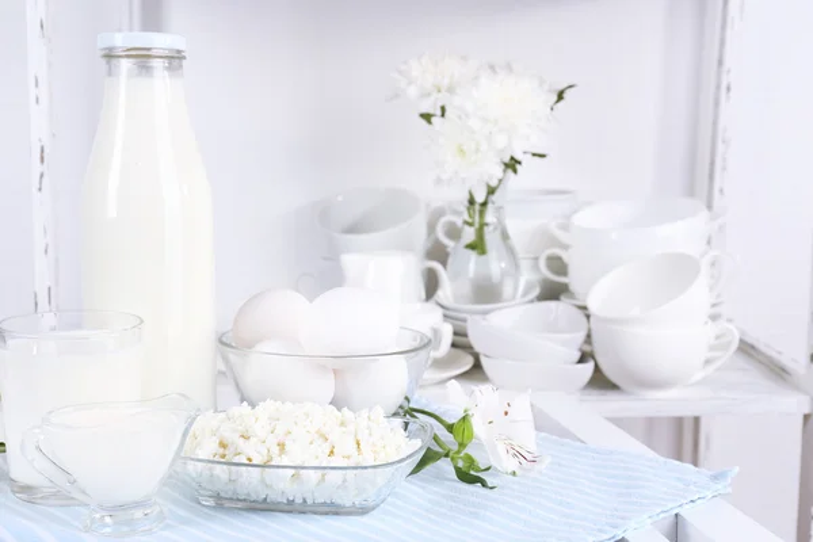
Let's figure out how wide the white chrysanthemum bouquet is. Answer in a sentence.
That'd be about 144 millimeters.
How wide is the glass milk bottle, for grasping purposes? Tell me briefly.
About 76 millimeters.
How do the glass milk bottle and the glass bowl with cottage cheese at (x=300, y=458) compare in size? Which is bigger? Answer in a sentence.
The glass milk bottle is bigger.
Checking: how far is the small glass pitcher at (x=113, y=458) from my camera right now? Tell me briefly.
Estimated at 842 millimeters.
